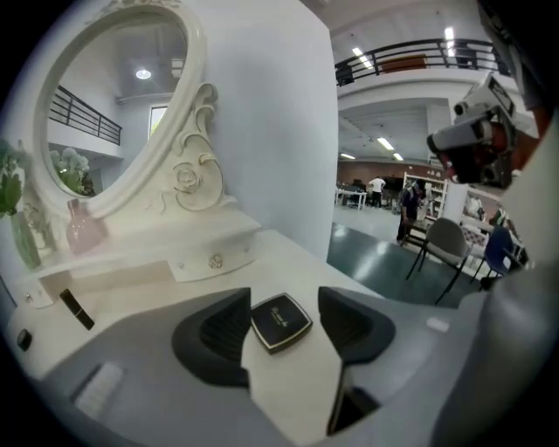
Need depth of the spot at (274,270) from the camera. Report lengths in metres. Approx. 0.266 m.
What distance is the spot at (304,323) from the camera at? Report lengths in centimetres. Approx. 14.1 cm.
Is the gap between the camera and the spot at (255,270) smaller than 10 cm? No.
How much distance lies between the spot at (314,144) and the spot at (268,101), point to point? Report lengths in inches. Approx. 10.3 in.
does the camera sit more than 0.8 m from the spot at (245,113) No.
